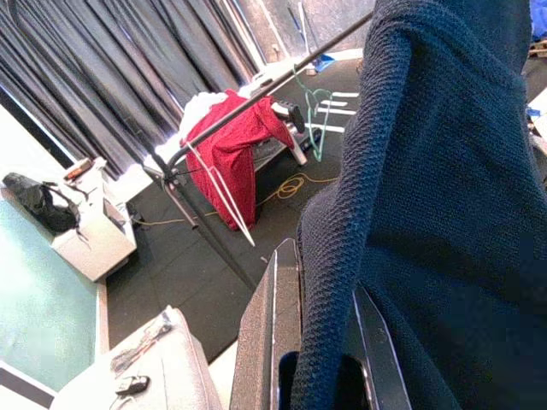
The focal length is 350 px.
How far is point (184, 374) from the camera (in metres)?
0.97

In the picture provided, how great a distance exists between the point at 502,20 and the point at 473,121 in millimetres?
32

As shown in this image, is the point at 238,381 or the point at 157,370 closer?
the point at 238,381

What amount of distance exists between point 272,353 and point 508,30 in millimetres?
100

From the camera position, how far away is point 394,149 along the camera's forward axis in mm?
80

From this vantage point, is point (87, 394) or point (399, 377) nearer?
point (399, 377)

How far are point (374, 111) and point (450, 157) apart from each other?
0.03 m

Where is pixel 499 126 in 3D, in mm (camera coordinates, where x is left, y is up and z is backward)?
(-52, 18, -80)

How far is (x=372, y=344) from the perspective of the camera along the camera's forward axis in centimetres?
6.5

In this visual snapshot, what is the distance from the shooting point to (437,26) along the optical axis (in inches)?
2.64

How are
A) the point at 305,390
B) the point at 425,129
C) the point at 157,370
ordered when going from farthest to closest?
the point at 157,370, the point at 425,129, the point at 305,390

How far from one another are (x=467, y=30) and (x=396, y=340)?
0.232ft

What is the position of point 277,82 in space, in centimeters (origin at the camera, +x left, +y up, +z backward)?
(0.0, 31.9, -91.1)

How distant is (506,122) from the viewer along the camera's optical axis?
0.08m

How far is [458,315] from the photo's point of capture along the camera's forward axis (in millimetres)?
100

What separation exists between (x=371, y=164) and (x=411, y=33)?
0.090ft

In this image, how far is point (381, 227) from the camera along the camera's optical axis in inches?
3.52

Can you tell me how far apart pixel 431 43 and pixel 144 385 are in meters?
1.15

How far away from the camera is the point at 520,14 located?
9.6 centimetres

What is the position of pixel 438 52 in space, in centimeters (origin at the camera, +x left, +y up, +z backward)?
(-3.2, 3.0, -6.9)

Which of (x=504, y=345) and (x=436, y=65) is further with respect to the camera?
(x=504, y=345)

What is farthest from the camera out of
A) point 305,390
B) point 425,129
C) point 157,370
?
point 157,370

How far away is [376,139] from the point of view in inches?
2.45
